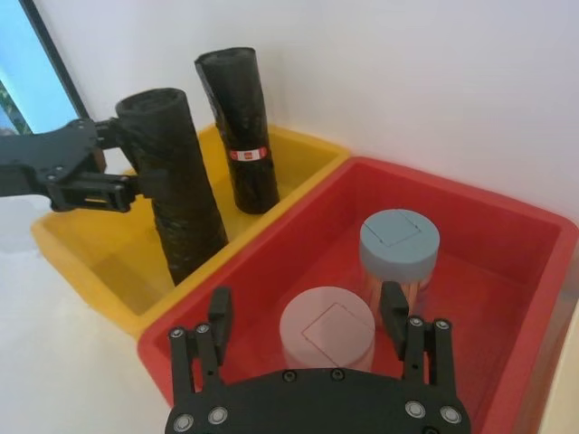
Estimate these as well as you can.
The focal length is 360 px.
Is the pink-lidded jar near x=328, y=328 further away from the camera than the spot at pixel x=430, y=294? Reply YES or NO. NO
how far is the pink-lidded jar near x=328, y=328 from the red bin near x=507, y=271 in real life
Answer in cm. 17.6 cm
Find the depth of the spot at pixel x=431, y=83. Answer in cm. 25.9 cm
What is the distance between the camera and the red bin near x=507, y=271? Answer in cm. 27.2 cm
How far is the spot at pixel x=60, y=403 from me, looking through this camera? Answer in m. 0.252 m
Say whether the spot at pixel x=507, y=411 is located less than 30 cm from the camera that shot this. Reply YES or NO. YES
